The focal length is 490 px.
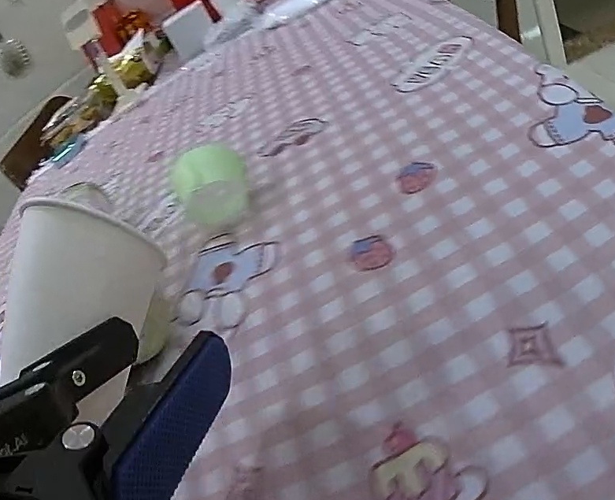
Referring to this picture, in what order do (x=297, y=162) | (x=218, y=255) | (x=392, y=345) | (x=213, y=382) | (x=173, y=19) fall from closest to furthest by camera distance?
(x=213, y=382)
(x=392, y=345)
(x=218, y=255)
(x=297, y=162)
(x=173, y=19)

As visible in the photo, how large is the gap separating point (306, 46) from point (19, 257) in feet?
1.76

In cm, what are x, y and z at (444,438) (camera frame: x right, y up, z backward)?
(5.5, -8.3, -19.4)

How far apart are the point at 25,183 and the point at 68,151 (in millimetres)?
186

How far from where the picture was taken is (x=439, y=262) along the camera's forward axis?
0.853ft

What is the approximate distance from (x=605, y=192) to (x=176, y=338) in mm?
288

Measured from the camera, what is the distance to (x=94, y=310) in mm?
175

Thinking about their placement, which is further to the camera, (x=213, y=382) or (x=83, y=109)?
(x=83, y=109)

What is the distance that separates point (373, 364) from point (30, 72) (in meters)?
1.49

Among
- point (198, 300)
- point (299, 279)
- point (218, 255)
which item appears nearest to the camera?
point (299, 279)

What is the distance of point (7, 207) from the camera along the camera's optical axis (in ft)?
4.98

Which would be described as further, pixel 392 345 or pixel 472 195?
pixel 472 195

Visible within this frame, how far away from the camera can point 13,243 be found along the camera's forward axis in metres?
0.69

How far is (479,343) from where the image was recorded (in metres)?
0.21

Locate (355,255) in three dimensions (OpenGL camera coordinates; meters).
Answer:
(0.029, -0.003, -0.297)

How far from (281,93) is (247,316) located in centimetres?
31.5

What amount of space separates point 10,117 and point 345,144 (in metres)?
1.42

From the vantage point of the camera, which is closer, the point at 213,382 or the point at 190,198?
the point at 213,382

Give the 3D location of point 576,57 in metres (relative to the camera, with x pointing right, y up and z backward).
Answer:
(1.009, 0.739, -1.554)

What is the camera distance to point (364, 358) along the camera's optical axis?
244mm

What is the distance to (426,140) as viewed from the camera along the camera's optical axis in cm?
34.2

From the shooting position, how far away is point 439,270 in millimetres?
256

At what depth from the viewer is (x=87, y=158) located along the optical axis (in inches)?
30.62
